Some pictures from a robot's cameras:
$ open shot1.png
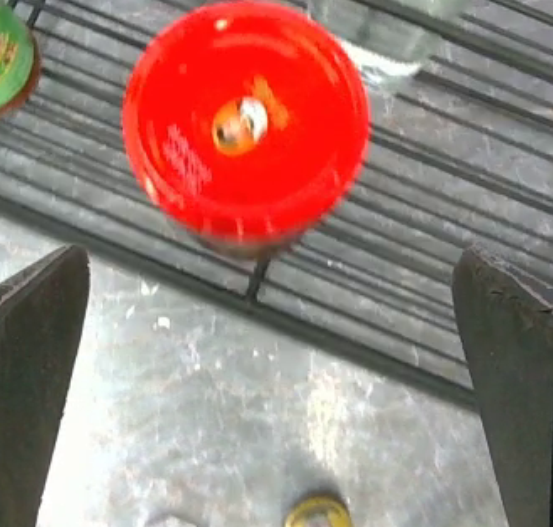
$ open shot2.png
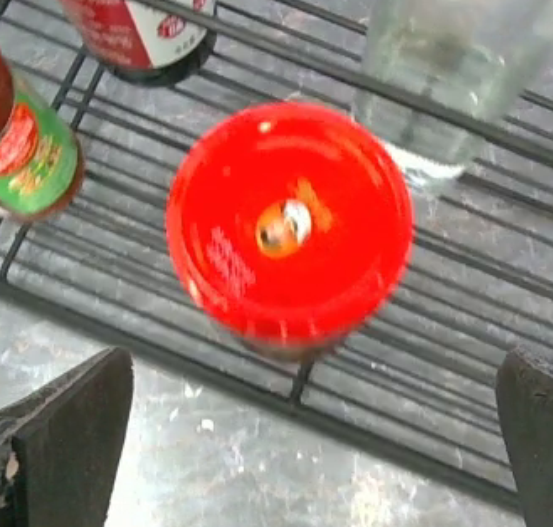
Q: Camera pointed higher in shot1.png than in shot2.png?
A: No
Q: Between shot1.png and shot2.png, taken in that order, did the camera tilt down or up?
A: Up
